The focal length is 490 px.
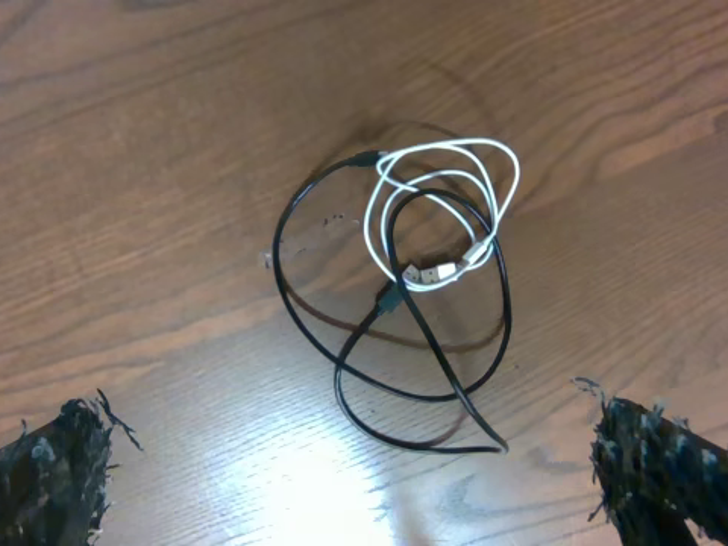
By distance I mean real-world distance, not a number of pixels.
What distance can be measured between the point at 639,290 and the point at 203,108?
36.7 centimetres

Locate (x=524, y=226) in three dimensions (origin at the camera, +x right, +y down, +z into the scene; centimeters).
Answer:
(12.4, -3.6, 38.8)

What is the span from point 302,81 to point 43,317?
0.873ft

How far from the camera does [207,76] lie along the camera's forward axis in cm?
35.7

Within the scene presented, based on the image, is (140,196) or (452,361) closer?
(140,196)

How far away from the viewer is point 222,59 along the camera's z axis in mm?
357

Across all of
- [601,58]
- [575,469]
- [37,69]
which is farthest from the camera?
[575,469]

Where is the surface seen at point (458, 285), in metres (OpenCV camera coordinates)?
(0.073, 0.010, 0.388)

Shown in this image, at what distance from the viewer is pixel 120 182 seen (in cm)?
35.8

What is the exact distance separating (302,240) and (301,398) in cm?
12.3

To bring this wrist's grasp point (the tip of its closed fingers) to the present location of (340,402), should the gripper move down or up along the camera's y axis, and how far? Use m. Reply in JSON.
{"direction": "down", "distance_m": 0.067}

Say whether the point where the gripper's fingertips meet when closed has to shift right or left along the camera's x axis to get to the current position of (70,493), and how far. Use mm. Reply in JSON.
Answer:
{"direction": "left", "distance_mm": 46}

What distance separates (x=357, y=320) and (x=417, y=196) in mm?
106

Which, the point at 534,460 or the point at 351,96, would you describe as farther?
the point at 534,460

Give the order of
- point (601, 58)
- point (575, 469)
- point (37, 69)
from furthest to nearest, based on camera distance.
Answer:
point (575, 469), point (601, 58), point (37, 69)

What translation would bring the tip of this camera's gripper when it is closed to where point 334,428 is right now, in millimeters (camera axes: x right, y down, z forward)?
(-19, 88, 294)

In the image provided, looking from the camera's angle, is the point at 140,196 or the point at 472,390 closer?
the point at 140,196

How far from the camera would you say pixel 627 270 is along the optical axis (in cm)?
39.9

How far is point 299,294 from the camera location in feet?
1.237

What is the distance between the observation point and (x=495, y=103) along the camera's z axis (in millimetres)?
378

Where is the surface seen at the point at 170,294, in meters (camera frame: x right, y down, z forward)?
(-0.148, 0.017, 0.368)

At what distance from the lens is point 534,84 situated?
380 millimetres

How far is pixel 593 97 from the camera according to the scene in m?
0.385

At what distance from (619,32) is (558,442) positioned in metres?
0.324

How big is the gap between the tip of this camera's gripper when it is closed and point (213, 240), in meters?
0.300

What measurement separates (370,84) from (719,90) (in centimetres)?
27.3

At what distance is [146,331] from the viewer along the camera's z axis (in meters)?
0.369
